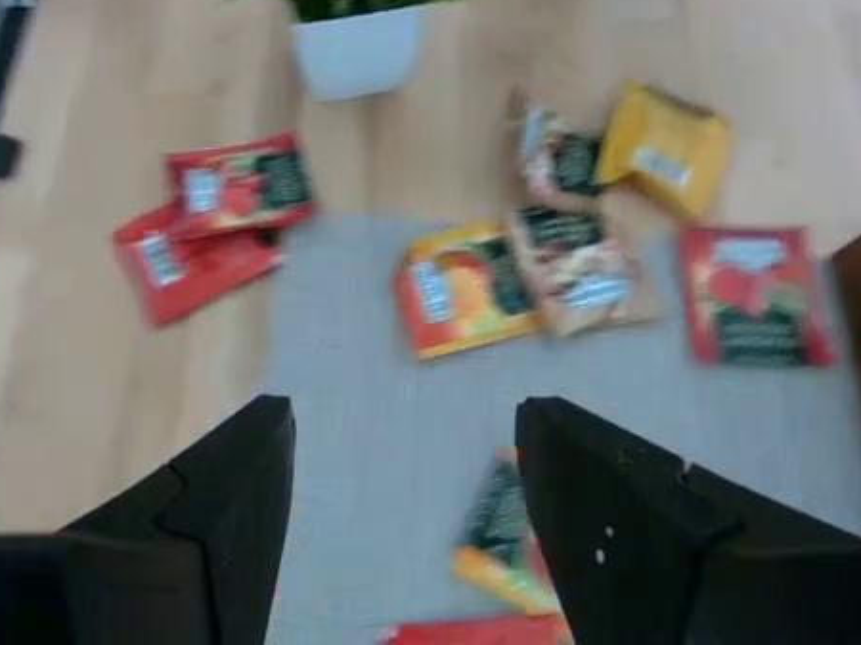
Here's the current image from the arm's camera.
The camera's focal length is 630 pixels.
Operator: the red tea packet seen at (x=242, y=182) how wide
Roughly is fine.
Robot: Just about 7 cm.
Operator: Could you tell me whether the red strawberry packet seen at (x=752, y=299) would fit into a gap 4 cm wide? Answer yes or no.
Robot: No.
